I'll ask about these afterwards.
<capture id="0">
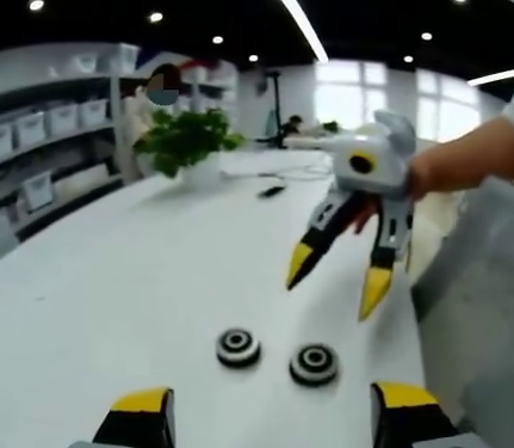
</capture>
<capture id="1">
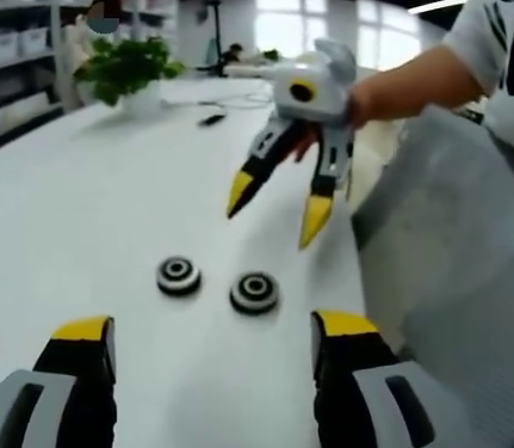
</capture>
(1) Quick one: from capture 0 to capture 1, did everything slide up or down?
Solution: Up.
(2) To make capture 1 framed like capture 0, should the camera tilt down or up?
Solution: Up.
